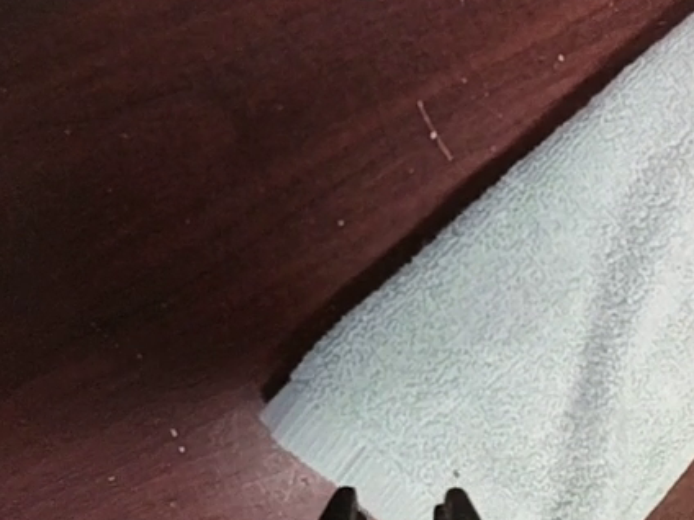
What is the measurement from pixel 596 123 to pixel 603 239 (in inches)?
1.34

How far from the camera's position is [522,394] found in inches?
6.02

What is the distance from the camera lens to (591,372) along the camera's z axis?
15.3 centimetres

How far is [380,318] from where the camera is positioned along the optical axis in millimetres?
147

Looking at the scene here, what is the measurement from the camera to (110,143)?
0.14m

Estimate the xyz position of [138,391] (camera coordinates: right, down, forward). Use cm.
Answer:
(-6.1, 3.9, 15.1)

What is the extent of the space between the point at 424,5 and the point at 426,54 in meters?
0.01

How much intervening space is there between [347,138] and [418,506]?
0.360 ft

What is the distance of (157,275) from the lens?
14.7cm

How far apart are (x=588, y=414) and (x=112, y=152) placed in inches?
6.30

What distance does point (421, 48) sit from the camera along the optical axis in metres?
0.14

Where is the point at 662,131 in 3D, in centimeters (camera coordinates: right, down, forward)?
(9.5, -3.8, 14.5)

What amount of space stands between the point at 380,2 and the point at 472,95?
3.7 cm

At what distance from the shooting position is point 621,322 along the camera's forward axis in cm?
15.2

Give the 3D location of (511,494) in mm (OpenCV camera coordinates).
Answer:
(50, 74, 156)

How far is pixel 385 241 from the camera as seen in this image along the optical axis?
150 mm

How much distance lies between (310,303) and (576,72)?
0.337 ft

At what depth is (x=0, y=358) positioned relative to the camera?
147mm
